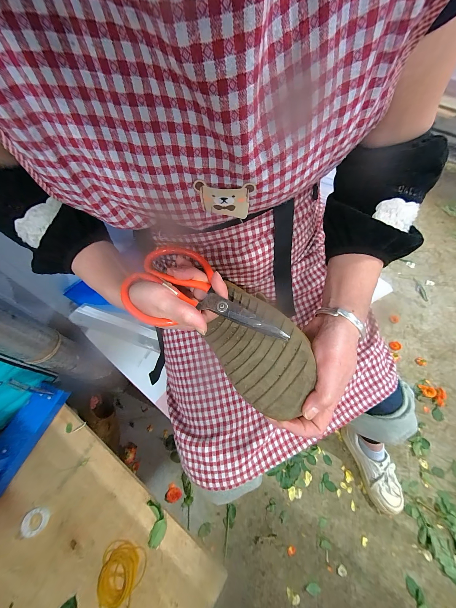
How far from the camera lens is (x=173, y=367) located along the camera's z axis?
366mm

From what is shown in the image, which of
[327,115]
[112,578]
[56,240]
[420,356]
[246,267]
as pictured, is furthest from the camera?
[420,356]

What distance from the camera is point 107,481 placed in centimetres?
43.4

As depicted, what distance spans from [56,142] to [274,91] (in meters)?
0.15

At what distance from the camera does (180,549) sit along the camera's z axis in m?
0.39

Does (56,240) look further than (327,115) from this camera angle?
Yes

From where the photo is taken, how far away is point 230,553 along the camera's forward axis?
1.994ft

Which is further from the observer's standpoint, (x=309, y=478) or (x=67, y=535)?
(x=309, y=478)

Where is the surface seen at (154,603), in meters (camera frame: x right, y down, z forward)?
(-0.120, 0.492, 0.360)

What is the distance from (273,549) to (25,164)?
956 millimetres

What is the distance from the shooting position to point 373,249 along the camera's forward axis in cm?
23.4

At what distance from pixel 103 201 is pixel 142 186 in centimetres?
5.3

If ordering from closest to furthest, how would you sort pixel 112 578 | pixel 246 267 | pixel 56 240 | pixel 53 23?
1. pixel 53 23
2. pixel 56 240
3. pixel 246 267
4. pixel 112 578

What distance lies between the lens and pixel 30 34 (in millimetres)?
111

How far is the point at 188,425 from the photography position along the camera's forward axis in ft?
1.13

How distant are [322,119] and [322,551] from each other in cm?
97.4

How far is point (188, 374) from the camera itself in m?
0.35

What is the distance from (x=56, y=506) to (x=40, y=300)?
16.01 inches

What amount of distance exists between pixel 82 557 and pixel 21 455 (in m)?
0.21

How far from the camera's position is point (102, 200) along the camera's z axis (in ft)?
0.64

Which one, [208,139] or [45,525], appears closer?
[208,139]

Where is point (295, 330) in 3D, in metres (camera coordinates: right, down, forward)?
(0.069, 0.027, 0.224)

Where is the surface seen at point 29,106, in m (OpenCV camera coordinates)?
(-0.122, -0.121, 0.135)
